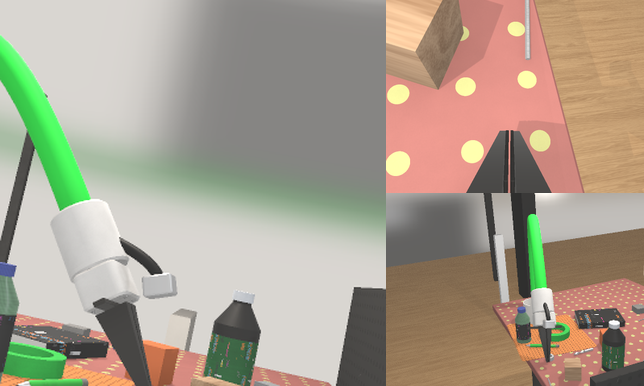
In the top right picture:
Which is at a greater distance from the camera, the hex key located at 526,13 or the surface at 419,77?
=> It would be the hex key located at 526,13.
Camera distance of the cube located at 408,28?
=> The cube located at 408,28 sits about 9.2cm away.
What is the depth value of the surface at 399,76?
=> The camera is 12.9cm from the surface at 399,76.
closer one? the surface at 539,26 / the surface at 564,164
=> The surface at 564,164 sits closer.
